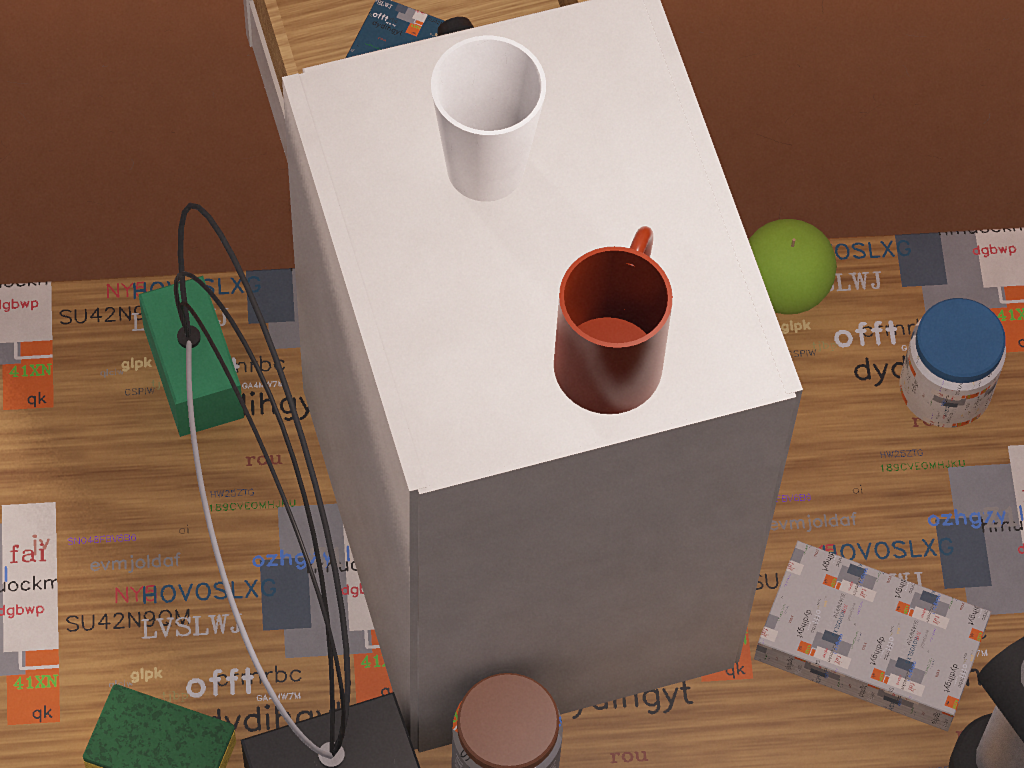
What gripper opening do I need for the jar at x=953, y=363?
0.07 m.
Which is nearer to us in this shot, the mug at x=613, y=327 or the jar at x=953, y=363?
The mug.
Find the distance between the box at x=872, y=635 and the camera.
2.65 m.
